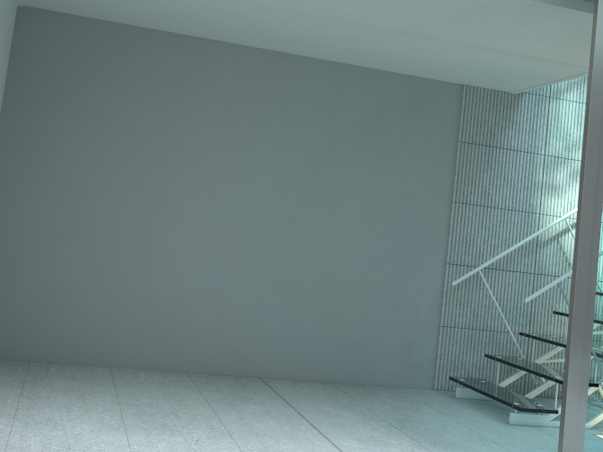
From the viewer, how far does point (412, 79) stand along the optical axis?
5.17m

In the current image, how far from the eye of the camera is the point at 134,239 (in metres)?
4.70

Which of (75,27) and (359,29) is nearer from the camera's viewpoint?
(359,29)

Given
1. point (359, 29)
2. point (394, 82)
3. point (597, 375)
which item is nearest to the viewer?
point (597, 375)

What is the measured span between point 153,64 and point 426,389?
2.67 m

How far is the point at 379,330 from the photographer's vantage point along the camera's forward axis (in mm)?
5138

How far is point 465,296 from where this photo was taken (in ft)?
17.3

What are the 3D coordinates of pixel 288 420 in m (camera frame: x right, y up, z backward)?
(-0.07, -0.92, -3.90)

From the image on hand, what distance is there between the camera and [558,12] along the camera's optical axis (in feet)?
11.5

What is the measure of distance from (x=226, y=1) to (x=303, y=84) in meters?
1.13

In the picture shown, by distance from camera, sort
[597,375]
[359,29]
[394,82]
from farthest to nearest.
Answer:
[394,82] → [359,29] → [597,375]

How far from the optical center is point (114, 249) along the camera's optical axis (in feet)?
15.3

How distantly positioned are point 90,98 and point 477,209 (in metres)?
2.58

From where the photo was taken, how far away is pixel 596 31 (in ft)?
10.6

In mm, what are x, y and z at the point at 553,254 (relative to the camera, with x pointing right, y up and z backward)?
(1708, -191, -5470)

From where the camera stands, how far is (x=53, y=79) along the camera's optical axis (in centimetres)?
454

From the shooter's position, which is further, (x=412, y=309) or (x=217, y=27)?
(x=412, y=309)

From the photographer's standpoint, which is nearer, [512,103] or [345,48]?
[345,48]

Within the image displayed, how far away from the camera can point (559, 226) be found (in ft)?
18.0

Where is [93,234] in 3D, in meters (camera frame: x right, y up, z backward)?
(-1.21, -0.05, -4.63)

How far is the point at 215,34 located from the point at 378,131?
123cm

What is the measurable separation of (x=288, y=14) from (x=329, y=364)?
220 cm

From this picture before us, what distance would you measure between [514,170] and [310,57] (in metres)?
1.59
